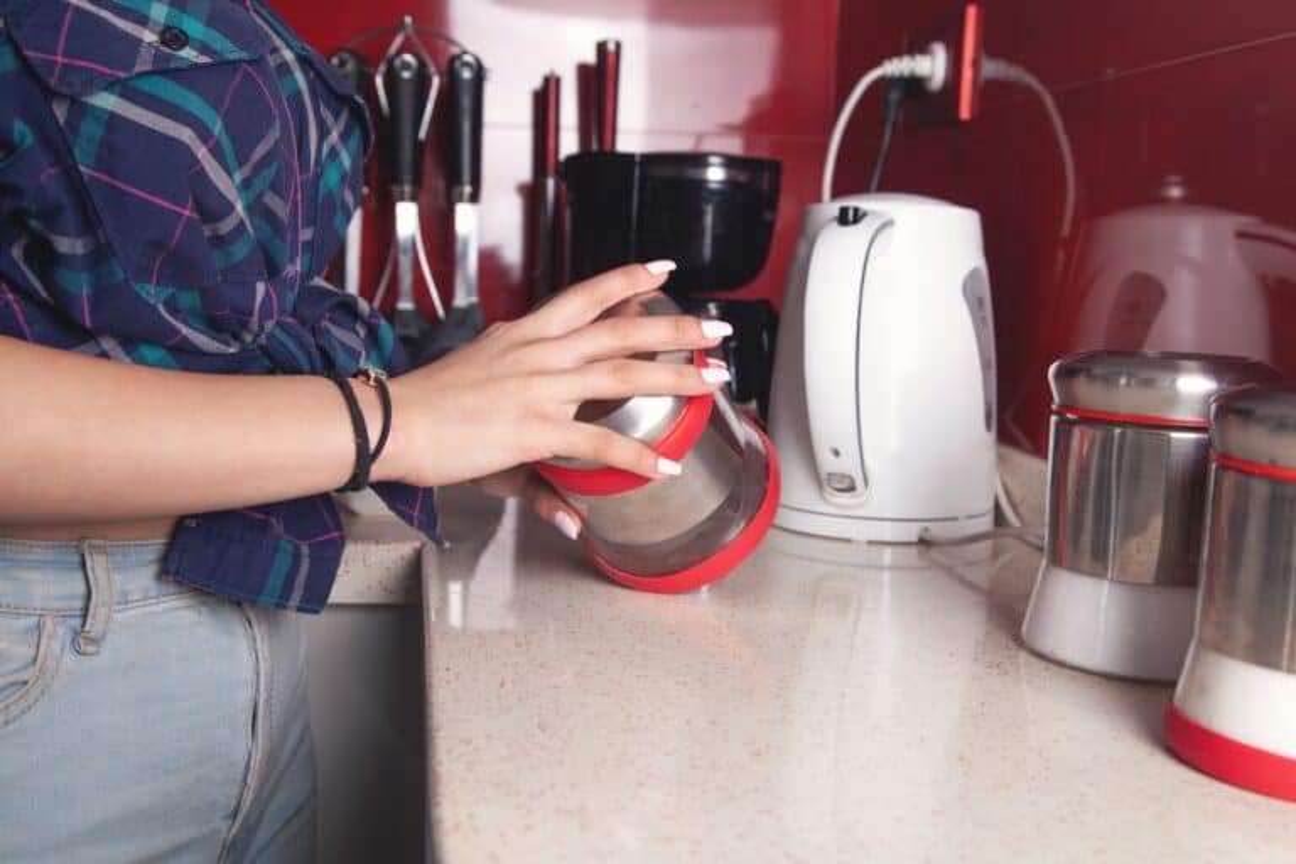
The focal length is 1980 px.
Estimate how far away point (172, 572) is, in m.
1.02
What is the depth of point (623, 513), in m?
1.13
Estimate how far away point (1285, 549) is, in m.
0.89
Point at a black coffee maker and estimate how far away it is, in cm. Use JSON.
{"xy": [685, 233], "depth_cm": 151.9}
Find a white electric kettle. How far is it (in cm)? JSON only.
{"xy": [885, 373], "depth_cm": 128.2}
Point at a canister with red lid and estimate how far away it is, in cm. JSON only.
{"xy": [675, 505], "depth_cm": 113.5}
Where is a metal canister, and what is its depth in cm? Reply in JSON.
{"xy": [1128, 507], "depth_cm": 100.0}
